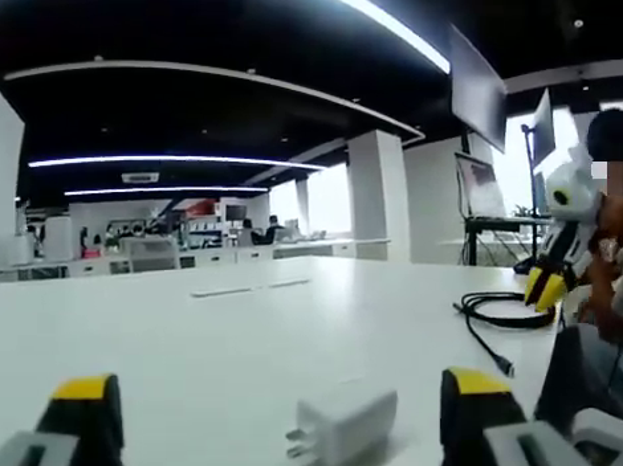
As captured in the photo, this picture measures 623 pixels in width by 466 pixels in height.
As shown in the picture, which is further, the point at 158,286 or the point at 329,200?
the point at 329,200

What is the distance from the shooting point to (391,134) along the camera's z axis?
4784 millimetres

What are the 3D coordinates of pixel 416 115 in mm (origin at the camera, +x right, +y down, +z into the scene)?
(1813, -1967, 4188)

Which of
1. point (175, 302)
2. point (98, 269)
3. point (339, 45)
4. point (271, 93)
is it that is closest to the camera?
point (175, 302)

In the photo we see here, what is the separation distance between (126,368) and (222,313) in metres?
0.221

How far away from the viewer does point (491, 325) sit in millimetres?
285

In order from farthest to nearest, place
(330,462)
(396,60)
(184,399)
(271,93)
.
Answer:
1. (271,93)
2. (396,60)
3. (184,399)
4. (330,462)

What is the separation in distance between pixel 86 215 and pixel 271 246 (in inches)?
195.04

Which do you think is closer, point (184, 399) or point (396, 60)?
point (184, 399)

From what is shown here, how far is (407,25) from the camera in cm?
175.4

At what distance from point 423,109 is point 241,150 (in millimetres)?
3371

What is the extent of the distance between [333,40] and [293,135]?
2.531 m

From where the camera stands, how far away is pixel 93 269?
70.73 inches

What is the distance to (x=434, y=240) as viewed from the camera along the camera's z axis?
507.1 centimetres

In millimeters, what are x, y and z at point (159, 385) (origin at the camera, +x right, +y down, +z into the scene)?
(-125, 130, 185)

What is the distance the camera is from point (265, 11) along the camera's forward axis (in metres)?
1.870

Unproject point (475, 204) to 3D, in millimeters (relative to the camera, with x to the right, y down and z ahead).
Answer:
(561, -102, 834)

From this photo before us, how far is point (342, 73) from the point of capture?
3021mm

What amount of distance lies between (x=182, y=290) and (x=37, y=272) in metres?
2.500

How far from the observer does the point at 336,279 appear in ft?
2.283

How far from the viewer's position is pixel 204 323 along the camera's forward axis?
1.207 feet

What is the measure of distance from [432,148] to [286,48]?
374.0 centimetres
